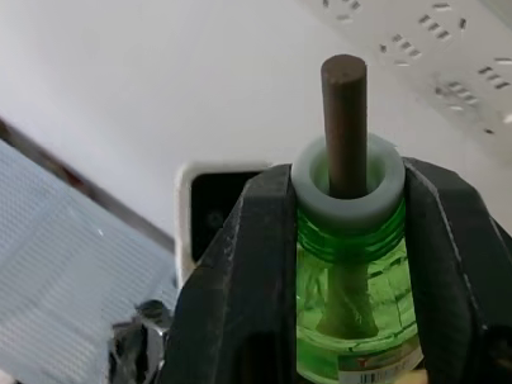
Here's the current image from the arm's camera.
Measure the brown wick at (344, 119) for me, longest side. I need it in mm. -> 25 millimetres
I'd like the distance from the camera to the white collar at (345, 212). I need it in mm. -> 84 millimetres
